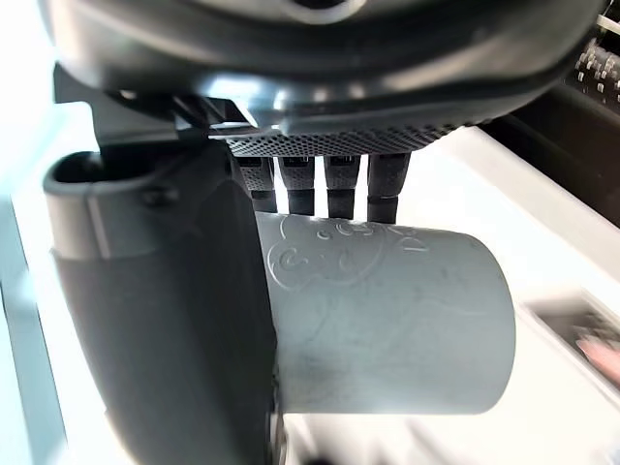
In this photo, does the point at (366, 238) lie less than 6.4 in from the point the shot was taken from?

Yes

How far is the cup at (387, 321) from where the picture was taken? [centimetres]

9 cm

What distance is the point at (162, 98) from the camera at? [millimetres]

49 mm

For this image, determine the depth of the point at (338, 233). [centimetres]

10 cm

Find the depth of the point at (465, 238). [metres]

0.11 m

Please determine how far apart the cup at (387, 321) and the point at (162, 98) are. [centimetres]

8 cm

